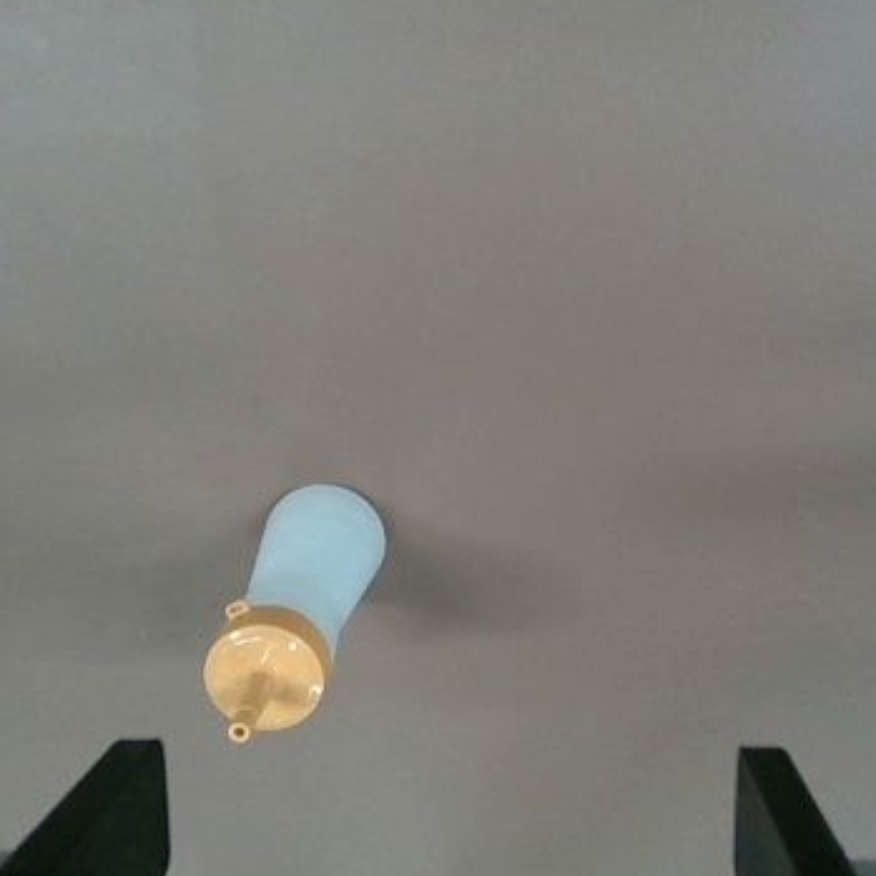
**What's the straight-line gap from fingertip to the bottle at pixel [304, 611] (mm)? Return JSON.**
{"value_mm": 296}

